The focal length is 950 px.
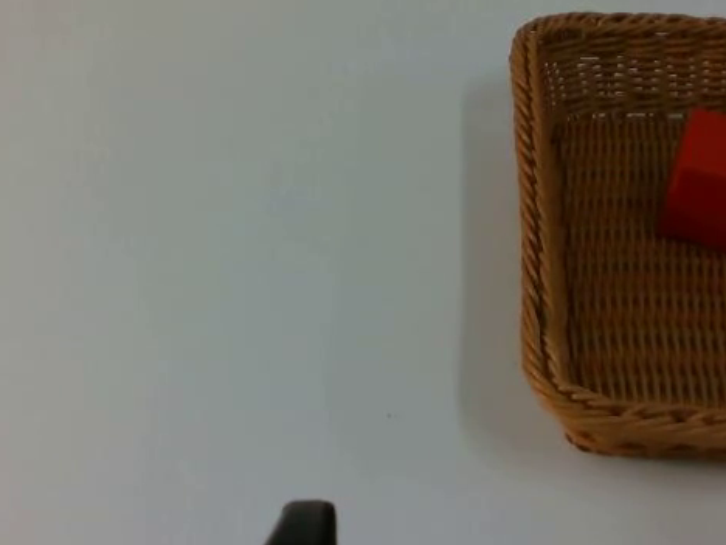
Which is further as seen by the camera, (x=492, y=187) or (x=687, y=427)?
(x=492, y=187)

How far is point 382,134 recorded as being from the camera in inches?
23.96

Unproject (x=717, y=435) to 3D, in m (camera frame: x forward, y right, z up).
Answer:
(0.390, 0.145, -0.067)

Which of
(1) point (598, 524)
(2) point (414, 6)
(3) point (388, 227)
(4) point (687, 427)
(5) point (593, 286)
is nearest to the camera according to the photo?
(4) point (687, 427)

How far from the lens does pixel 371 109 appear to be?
2.052 ft

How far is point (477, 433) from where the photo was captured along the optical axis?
0.459 metres

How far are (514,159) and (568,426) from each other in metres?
0.230

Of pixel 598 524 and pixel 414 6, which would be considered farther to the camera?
pixel 414 6

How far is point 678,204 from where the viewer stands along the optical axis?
503mm

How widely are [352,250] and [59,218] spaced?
172 mm

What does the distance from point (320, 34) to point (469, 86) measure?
117 mm

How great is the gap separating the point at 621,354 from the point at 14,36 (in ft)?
1.553

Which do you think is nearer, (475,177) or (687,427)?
(687,427)

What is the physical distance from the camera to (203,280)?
525 mm

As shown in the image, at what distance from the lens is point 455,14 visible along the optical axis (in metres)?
0.698

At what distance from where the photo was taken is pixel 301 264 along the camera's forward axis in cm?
53.2

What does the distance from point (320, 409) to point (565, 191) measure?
0.647 ft

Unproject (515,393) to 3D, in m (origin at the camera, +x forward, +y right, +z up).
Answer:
(0.475, 0.076, -0.061)

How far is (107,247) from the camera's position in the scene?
54.1cm

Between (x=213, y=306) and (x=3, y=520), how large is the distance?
14.9 centimetres

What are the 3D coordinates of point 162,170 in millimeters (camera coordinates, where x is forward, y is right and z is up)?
(586, -123, 63)

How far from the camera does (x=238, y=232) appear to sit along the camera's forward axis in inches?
21.65

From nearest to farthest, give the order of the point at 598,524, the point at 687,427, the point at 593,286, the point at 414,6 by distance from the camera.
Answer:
the point at 687,427 → the point at 598,524 → the point at 593,286 → the point at 414,6
